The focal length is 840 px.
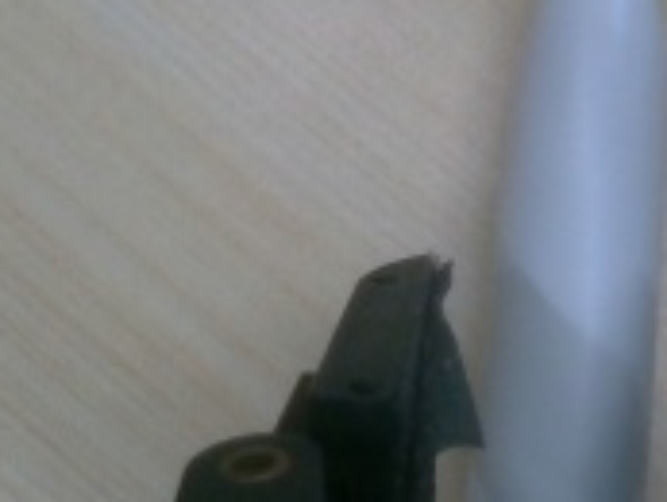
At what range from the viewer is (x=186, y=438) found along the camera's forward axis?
0.458ft

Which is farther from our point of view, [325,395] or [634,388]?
[634,388]

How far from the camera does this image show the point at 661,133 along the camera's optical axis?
0.430 ft

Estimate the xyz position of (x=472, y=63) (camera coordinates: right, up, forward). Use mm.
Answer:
(24, 32, 144)

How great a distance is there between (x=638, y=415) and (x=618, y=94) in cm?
5.4

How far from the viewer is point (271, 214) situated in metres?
0.14

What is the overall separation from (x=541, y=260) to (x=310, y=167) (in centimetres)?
5.2

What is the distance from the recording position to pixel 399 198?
0.14m

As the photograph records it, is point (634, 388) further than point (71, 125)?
No

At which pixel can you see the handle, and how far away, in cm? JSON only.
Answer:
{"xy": [576, 152], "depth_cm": 12.5}

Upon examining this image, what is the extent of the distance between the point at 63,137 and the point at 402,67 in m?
0.06

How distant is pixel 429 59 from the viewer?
0.477ft

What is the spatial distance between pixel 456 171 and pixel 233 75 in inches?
1.63

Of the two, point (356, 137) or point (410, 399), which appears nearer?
point (410, 399)

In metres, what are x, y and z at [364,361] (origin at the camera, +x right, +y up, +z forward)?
(0.003, -0.010, 0.078)

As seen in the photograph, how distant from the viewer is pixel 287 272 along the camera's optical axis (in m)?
0.14

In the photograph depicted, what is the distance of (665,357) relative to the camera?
0.431 ft

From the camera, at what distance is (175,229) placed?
146 millimetres
